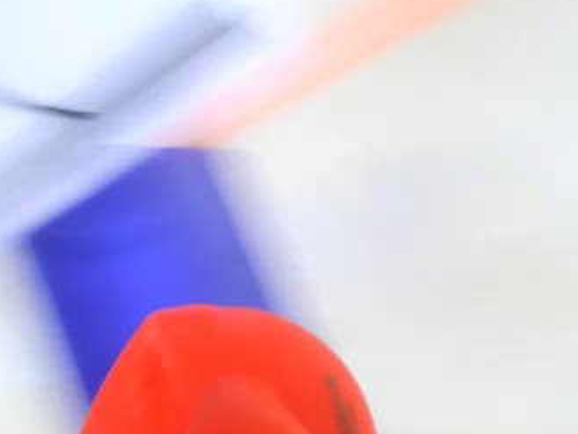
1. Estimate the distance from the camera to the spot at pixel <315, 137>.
25.4 centimetres.
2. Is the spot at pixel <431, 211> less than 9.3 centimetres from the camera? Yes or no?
No.
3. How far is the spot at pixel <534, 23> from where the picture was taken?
21.6 centimetres.
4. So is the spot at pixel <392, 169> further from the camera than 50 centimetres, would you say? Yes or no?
No.
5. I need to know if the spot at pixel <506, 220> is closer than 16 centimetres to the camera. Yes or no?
No.
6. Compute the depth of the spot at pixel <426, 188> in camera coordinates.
22.9 centimetres.
